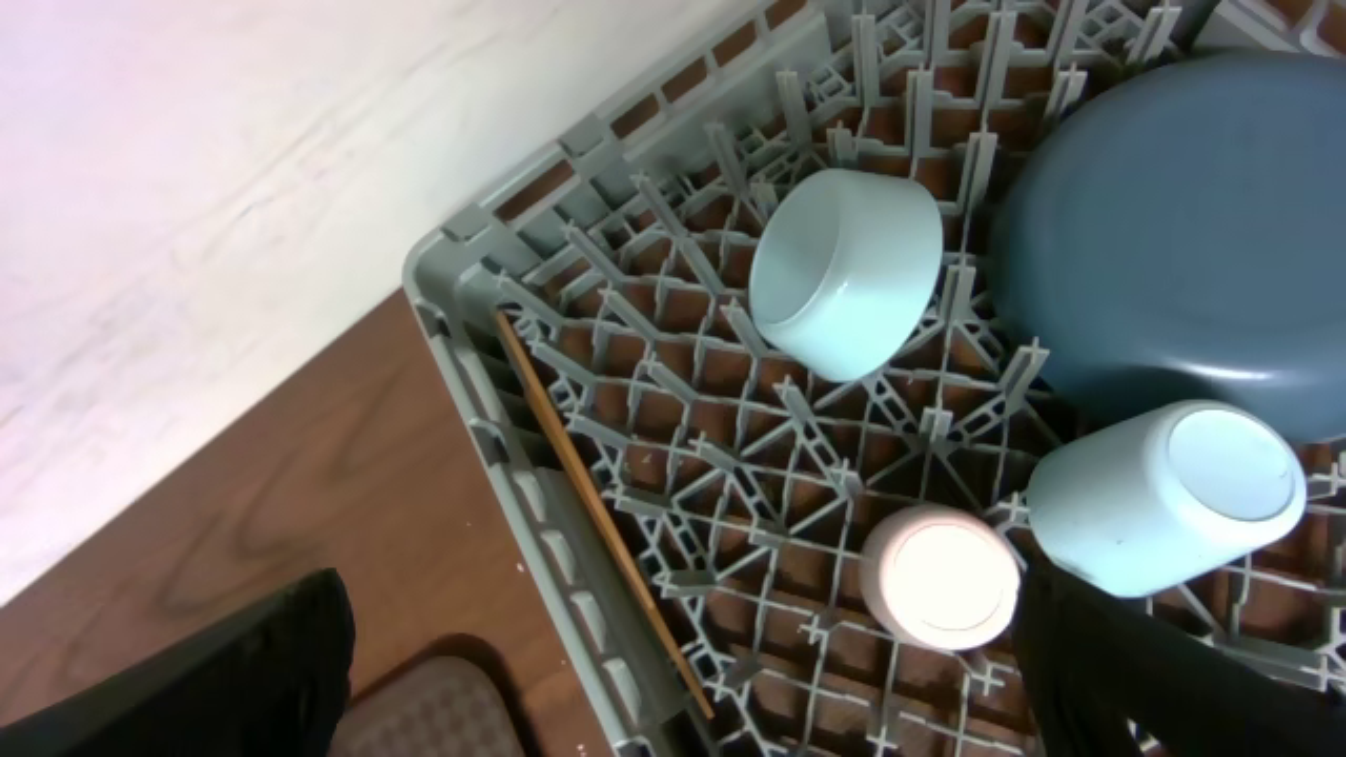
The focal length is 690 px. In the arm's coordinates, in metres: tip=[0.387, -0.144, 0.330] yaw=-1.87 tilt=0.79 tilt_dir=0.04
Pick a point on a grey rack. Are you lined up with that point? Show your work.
Grey rack: at (918, 87)
Where the gripper would land if lowered vertically: (851, 602)
Error right in the picture ≈ 0.063 m
Error up in the picture ≈ 0.276 m
Picture right, in the arm's axes = (cos(yaw), sin(yaw)) = (cos(-1.87), sin(-1.87)) = (-0.295, -0.956)
Picture up, in the arm's axes = (-sin(yaw), cos(yaw)) = (0.956, -0.295)
Move = error right × picture right + error up × picture up = 0.063 × (-0.295, -0.956) + 0.276 × (0.956, -0.295) = (0.245, -0.142) m
Goal = tip + move = (0.387, -0.144) + (0.245, -0.142) = (0.632, -0.286) m
Distance to move = √(0.245² + (-0.142)²) = 0.283 m
Lined up (within 0.02 m)? 0.283 ≥ 0.02, so no
